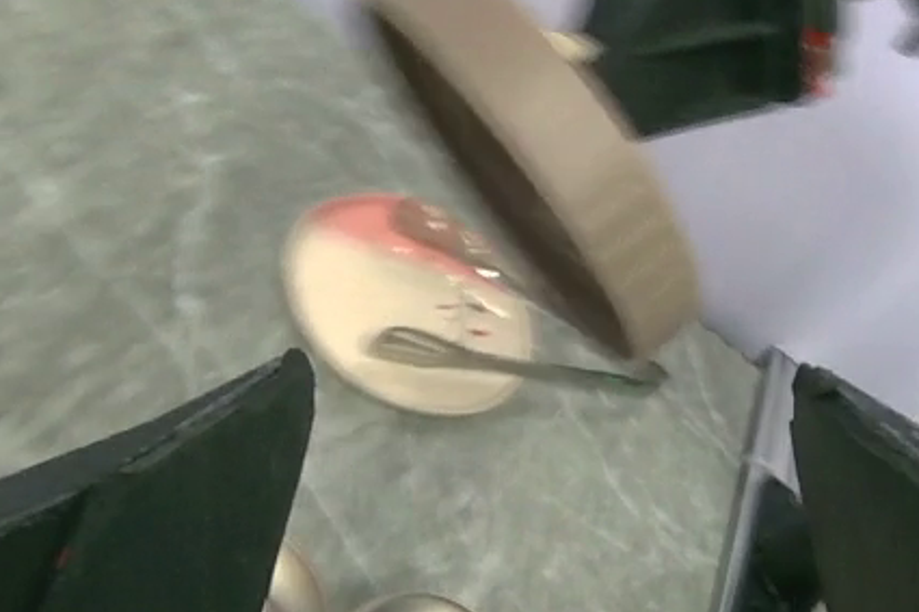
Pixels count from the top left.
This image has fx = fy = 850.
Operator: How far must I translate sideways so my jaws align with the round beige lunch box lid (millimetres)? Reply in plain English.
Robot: Just about 4 millimeters to the left.
